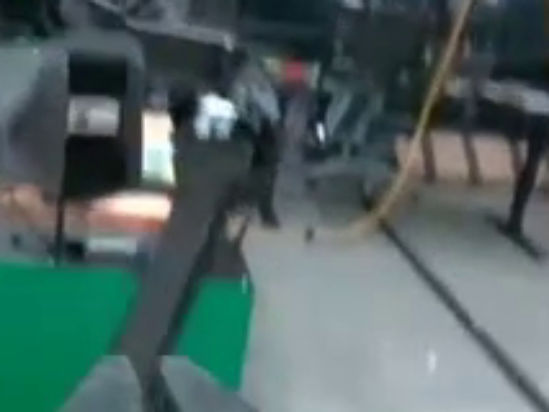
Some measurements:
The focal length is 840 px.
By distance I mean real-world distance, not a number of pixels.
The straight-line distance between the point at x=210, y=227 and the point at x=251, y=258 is 3.47 metres.
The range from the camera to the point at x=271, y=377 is 2.95 metres.
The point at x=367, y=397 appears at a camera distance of 2.94 metres.
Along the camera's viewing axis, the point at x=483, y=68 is 4.86 metres out.
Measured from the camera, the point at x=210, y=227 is 0.66 metres away.
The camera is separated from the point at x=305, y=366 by 3.09 metres.
